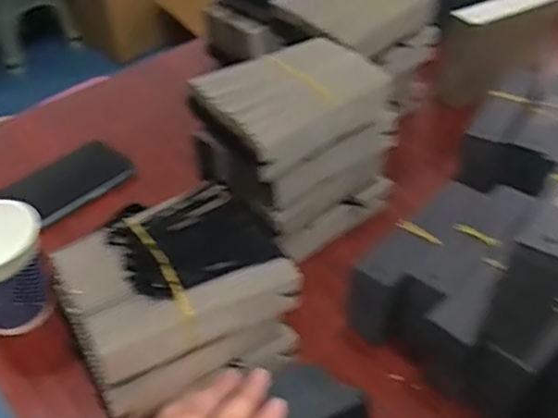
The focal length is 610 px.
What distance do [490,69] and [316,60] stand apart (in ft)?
0.975

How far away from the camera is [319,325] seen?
18.52 inches

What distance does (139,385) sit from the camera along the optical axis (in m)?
0.361

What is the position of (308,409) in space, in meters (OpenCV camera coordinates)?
(0.019, 0.128, 0.386)

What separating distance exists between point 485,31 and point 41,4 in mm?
2007

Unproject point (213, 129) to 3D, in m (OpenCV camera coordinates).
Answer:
(-0.051, -0.062, 0.470)

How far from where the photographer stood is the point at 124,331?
1.140 ft

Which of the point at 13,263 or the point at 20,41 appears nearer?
the point at 13,263

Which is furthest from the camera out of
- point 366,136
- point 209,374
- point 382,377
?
point 366,136

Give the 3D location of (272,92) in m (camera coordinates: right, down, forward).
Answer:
(-0.005, -0.089, 0.458)

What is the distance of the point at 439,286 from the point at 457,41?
1.205 feet

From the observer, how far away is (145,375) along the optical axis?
14.22 inches

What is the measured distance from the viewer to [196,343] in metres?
0.371

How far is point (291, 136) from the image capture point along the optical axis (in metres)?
0.429

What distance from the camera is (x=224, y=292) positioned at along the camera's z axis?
367 mm

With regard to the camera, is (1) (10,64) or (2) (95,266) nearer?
(2) (95,266)

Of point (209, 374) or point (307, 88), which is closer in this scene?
point (209, 374)

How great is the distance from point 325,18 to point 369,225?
20.2 cm

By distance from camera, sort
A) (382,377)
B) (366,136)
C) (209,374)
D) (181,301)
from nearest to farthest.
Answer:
(181,301) → (209,374) → (382,377) → (366,136)

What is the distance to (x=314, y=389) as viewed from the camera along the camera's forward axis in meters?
0.395

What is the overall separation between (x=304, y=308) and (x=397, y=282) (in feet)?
0.328

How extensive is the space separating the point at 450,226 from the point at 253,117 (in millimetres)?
163

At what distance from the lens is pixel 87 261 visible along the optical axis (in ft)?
1.245
